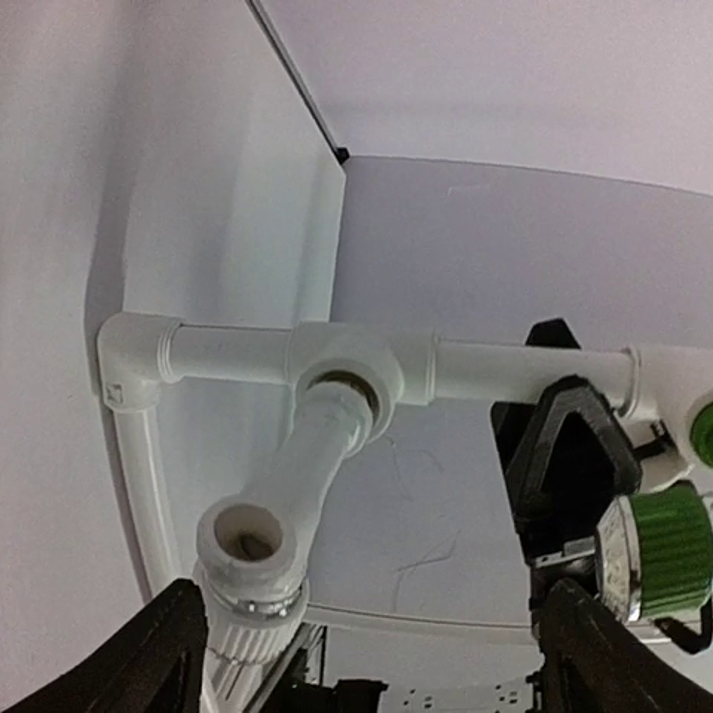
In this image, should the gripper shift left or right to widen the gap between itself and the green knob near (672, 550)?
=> left
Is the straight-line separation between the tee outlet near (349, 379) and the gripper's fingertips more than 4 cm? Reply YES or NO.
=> YES
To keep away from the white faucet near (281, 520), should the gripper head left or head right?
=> right
